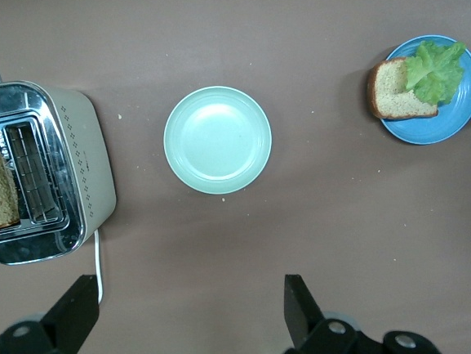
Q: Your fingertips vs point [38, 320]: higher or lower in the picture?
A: Higher.
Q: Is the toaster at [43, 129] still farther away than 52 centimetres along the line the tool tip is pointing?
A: Nope.
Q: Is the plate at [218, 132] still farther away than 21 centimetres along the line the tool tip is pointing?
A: Yep.
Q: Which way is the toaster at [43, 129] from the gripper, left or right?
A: left
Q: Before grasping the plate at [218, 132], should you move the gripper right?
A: Yep.
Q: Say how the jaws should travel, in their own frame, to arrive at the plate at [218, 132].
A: Right 2.1 centimetres, then up 7.7 centimetres, then forward 44.2 centimetres.
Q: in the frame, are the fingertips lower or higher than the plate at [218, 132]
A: Lower.
